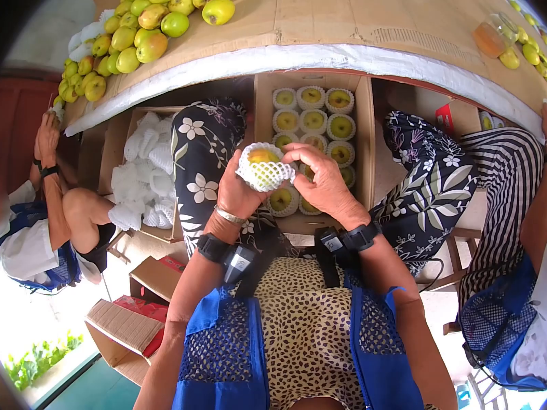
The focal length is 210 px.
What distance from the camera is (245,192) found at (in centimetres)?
33.7

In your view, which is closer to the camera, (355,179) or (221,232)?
(221,232)

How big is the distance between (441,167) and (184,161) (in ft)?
1.401

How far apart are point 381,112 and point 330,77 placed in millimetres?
202

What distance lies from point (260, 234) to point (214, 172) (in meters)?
0.148

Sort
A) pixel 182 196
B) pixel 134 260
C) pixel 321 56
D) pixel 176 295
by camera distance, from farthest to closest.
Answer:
1. pixel 134 260
2. pixel 182 196
3. pixel 176 295
4. pixel 321 56

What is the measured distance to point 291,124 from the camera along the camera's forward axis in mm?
575

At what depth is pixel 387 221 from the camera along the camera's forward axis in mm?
321

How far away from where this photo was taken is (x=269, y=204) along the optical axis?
546 millimetres

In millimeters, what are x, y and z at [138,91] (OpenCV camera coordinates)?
(-291, -243, 331)

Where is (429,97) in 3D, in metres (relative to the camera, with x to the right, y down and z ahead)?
(0.555, -0.400, 0.527)

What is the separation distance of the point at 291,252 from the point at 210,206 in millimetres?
175

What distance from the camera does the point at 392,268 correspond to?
26.5 cm

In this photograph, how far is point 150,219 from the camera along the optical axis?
1.925 ft

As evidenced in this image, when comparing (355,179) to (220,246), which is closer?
(220,246)

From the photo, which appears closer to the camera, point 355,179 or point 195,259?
point 195,259

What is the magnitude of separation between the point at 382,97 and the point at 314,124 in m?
0.248

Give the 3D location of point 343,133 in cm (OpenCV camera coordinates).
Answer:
(19.4, -20.2, 54.6)

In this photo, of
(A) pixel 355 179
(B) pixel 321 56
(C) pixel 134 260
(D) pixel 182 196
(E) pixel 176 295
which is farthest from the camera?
(C) pixel 134 260

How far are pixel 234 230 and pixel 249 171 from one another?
9.4 centimetres

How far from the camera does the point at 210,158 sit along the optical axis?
318 millimetres

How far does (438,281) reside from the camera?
527 mm

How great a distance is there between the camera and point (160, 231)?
0.594 m
